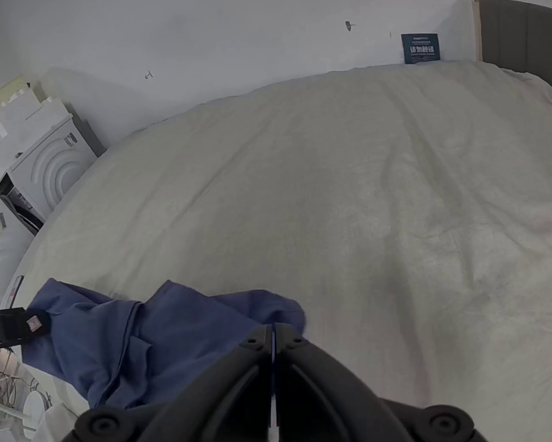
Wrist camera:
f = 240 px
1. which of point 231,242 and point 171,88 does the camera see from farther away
Point 171,88
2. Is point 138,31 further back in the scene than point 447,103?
Yes
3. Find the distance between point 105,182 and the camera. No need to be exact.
Around 73 centimeters
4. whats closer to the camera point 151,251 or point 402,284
Point 402,284
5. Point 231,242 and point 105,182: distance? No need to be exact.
Around 70 centimeters
